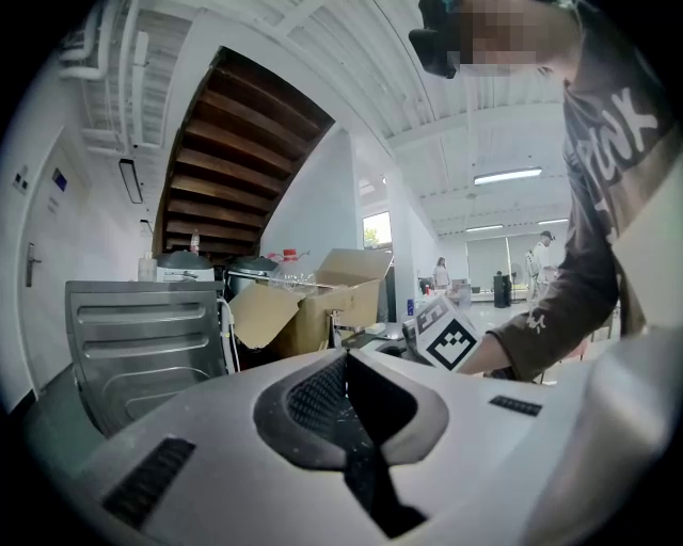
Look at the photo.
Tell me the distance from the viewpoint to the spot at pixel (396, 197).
Seen from the camera, the spot at pixel (396, 197) lies at a depth of 1.97 meters.
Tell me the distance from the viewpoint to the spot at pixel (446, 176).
Seen from the camera, the spot at pixel (446, 176) lies at a depth of 2.37 meters.
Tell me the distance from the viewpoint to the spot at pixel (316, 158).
Seen from the camera, the spot at pixel (316, 158) lies at a depth of 1.69 meters.
